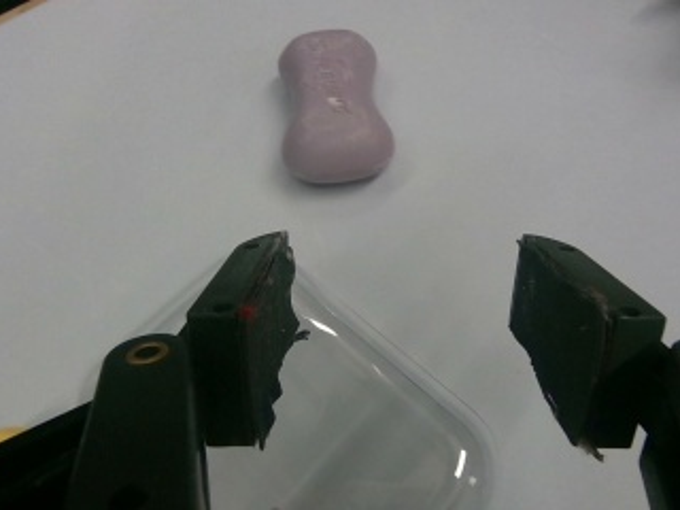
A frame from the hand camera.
Operator: In terms of depth, which comes first from the camera: the spot at pixel (117, 202) or the spot at pixel (56, 443)?
Robot: It's the spot at pixel (56, 443).
Operator: Could you estimate how far the spot at pixel (109, 311) is from the camera? In mm, please.
Robot: The depth is 201mm.
Operator: depth from camera for the spot at pixel (381, 71)
In mm, please.
Robot: About 262mm from the camera.
Operator: How far away from the viewer does the spot at pixel (179, 151) sit? In mm, please.
Robot: Roughly 244mm.
